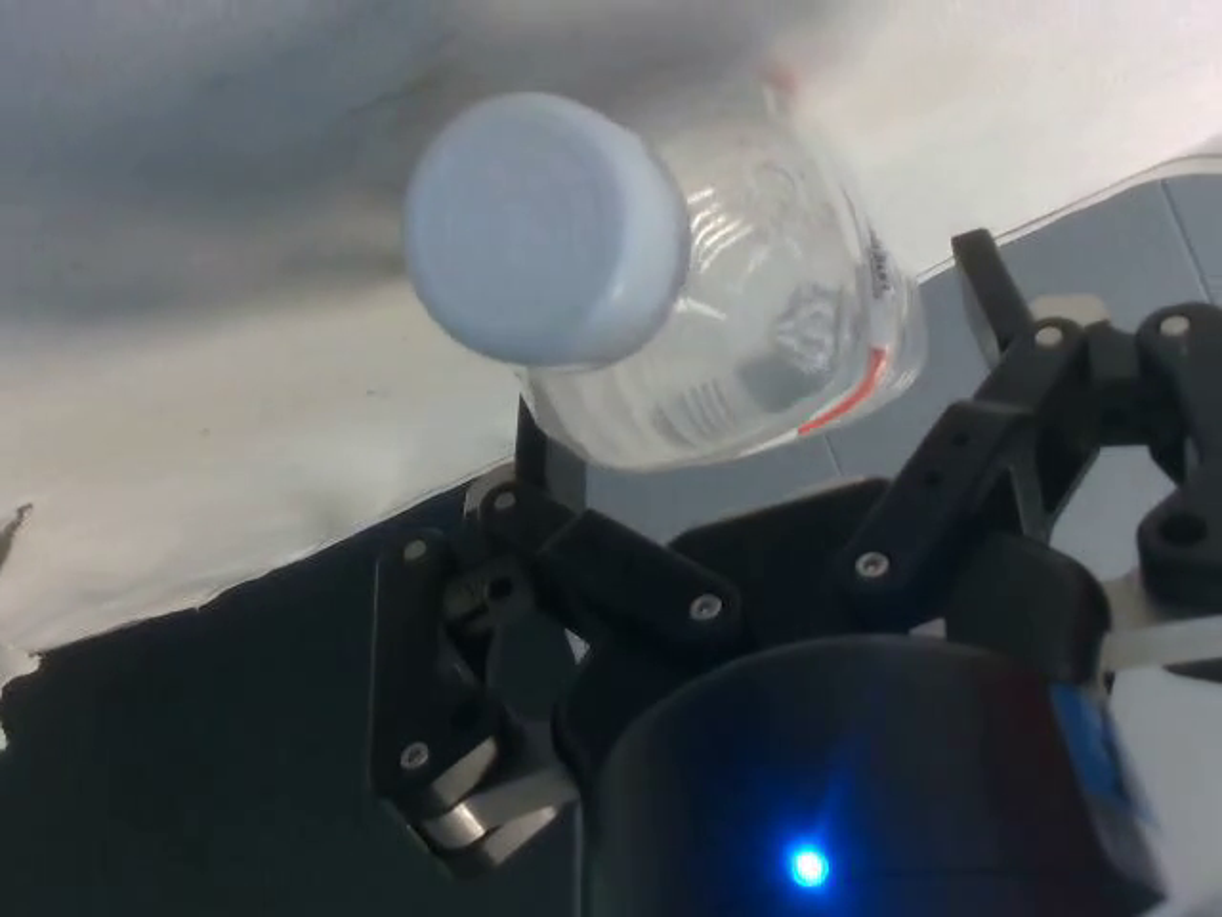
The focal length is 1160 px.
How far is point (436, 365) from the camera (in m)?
0.363
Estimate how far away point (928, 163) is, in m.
0.352
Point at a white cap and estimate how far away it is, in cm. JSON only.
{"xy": [547, 230], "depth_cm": 13.5}
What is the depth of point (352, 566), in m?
0.908
